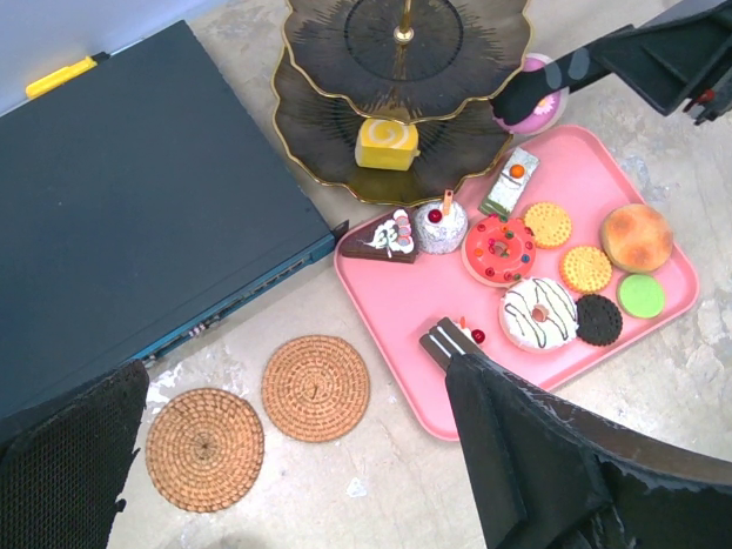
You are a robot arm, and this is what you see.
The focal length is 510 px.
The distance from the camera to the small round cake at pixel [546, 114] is 456 mm.
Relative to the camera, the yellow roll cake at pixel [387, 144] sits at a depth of 486 mm.
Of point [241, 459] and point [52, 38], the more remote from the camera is point [52, 38].
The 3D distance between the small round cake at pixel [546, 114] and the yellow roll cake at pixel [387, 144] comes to 143 mm.
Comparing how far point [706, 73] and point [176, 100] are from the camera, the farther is point [176, 100].
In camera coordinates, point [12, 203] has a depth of 459 mm.
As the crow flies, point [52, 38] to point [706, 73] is 600 mm.
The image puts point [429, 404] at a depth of 467 mm.
